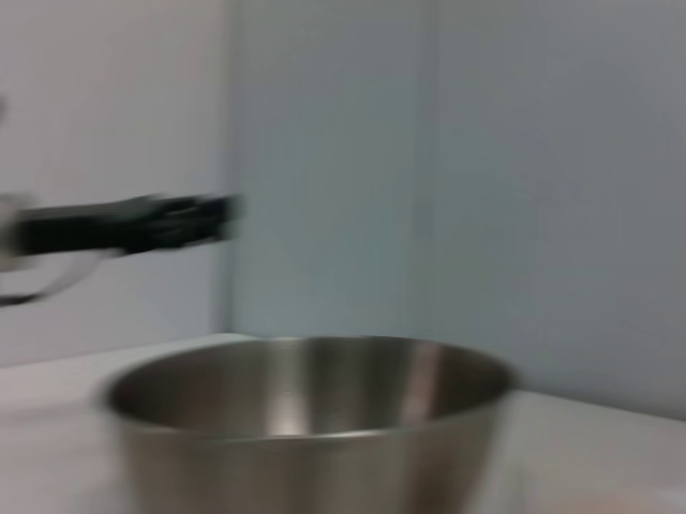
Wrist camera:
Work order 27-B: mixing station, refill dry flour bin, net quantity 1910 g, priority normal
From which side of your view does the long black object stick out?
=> From the left
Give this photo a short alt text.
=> Blurry shiny metal bowl on a white surface
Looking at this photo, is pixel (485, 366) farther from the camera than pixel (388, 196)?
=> no
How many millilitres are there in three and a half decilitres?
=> Three and a half decilitres is 350 millilitres.
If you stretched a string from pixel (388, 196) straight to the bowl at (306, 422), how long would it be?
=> It's about 407 millimeters.
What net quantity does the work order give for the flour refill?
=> 1910 g
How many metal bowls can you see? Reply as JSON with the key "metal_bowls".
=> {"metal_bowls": 1}
